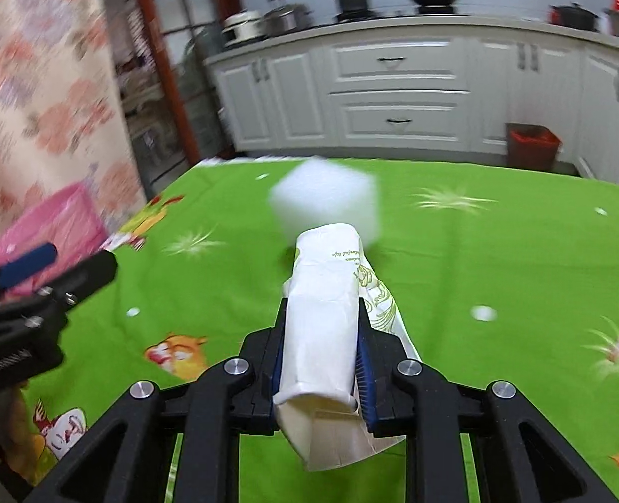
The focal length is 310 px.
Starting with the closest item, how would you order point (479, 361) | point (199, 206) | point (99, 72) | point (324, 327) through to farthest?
point (324, 327) < point (479, 361) < point (199, 206) < point (99, 72)

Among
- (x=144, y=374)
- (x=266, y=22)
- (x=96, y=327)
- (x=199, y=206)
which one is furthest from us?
(x=266, y=22)

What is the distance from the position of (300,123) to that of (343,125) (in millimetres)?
264

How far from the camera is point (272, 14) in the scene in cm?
147.9

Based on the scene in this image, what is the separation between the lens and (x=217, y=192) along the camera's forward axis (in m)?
0.38

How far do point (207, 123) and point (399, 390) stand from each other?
7.433ft

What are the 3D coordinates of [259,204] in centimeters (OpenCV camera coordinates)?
(-5.6, -5.2, 33.5)

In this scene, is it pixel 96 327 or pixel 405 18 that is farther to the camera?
pixel 405 18

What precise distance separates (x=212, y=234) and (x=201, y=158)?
1920mm

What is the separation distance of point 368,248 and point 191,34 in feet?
7.31

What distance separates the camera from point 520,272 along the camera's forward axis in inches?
7.23

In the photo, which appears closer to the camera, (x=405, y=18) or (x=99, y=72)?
(x=99, y=72)

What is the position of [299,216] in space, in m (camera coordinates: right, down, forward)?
(-0.007, -0.023, 0.206)

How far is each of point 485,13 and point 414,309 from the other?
197.7 centimetres

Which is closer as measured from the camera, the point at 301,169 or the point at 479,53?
the point at 301,169

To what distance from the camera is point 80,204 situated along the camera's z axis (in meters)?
0.34

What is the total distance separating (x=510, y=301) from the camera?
0.556 feet

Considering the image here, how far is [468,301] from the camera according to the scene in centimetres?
18.0

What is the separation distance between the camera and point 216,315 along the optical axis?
22.3 centimetres

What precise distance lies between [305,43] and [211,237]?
4.876ft

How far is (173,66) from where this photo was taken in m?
1.63

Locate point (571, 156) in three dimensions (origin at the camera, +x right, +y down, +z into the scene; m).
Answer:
(1.309, -0.454, 1.079)

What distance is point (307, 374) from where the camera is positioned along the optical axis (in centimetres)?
8.1
